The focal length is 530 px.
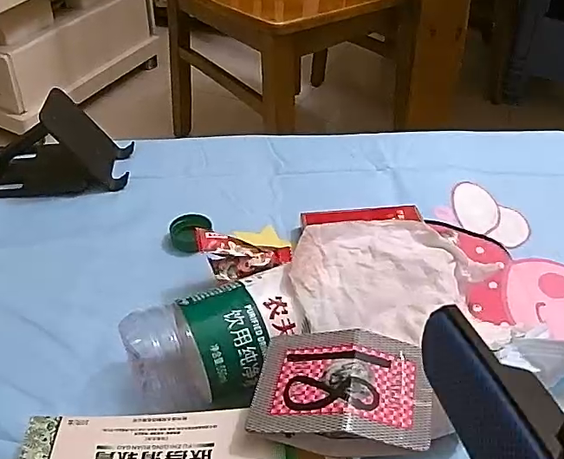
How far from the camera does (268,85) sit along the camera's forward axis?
2.972 ft

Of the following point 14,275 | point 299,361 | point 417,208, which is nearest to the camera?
point 299,361

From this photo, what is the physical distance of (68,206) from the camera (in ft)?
1.418

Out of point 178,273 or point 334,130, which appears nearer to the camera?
point 178,273

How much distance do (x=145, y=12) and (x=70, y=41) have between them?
1.072 ft

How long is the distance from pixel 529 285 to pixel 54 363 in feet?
1.123

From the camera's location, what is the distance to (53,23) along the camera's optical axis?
1275 millimetres

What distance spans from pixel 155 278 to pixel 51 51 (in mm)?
1150

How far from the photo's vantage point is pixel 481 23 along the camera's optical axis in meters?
1.868

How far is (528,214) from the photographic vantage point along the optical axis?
436 mm

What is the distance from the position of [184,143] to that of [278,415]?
1.102ft

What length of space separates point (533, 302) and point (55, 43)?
1.324 meters

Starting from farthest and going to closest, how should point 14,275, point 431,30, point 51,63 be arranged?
point 51,63 → point 431,30 → point 14,275

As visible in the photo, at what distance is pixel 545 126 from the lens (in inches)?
56.78

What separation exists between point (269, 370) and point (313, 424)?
0.039 m

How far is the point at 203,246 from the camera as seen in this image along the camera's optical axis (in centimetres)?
36.2

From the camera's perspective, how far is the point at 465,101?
1.529 m

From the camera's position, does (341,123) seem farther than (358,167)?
Yes

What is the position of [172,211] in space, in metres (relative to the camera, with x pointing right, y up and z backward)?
(-0.090, 0.014, -0.431)

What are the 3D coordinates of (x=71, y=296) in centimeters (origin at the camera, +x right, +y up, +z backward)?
(-14.9, -5.1, -35.9)

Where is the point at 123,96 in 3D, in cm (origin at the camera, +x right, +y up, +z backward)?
(-46.5, 38.9, -148.2)

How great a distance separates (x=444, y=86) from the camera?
0.987 m
